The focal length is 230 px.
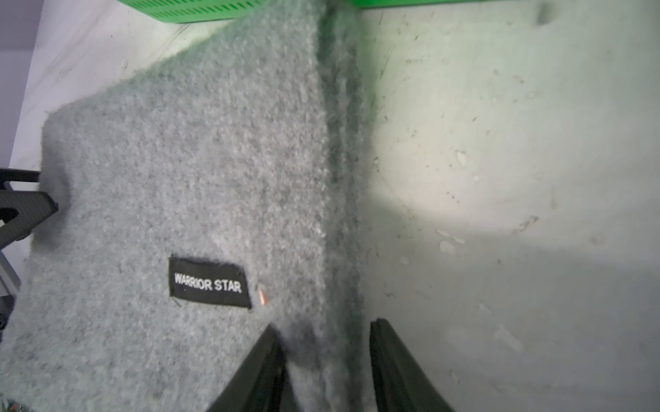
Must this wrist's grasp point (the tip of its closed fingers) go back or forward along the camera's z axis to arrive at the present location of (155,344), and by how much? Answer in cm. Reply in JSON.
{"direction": "forward", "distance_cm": 2.3}

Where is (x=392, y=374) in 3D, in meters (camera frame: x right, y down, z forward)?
(0.021, 0.050, 0.072)

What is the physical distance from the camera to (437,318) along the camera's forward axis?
0.097 metres

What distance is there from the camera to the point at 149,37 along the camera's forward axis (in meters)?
0.221

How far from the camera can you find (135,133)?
122 mm

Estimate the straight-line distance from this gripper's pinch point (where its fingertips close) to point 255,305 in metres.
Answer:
0.032

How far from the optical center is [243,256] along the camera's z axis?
9.7 centimetres

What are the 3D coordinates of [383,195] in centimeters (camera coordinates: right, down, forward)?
(2.7, -0.4, 10.9)

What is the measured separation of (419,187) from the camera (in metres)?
0.103

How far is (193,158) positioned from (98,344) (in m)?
0.127

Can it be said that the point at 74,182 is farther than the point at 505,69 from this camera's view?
Yes

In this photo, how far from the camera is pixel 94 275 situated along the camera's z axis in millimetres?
142

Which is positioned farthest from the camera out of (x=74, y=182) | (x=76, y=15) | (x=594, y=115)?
(x=76, y=15)

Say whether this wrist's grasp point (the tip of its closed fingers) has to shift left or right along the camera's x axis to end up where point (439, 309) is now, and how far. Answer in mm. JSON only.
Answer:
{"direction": "right", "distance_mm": 47}

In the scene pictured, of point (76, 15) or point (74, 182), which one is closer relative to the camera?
point (74, 182)

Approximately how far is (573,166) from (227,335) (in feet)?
0.493

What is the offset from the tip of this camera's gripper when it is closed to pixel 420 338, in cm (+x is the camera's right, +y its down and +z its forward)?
(4.0, 0.3, 0.3)

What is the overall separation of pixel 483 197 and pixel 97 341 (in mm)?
220

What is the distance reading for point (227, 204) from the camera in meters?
0.098

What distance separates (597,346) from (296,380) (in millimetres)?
103

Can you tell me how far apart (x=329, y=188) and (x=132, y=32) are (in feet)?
0.982

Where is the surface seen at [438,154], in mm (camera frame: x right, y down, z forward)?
(49, -20, 101)

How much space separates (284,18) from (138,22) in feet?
0.834

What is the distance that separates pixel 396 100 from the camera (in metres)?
0.110

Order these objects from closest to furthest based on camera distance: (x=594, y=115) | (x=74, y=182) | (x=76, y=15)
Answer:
(x=594, y=115) → (x=74, y=182) → (x=76, y=15)

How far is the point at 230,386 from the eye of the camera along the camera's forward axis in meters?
0.063
